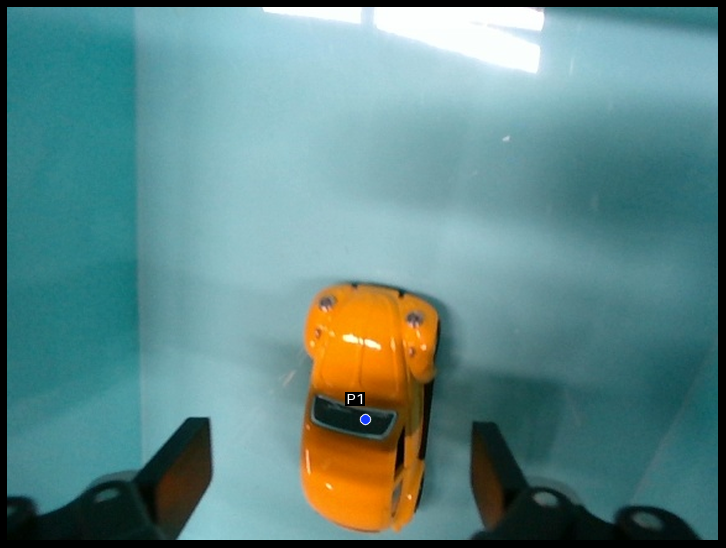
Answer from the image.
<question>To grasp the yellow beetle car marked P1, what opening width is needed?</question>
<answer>4.4 centimetres</answer>
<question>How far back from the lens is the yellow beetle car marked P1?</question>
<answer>15.8 centimetres</answer>
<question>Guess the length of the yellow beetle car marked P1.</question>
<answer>8.3 centimetres</answer>
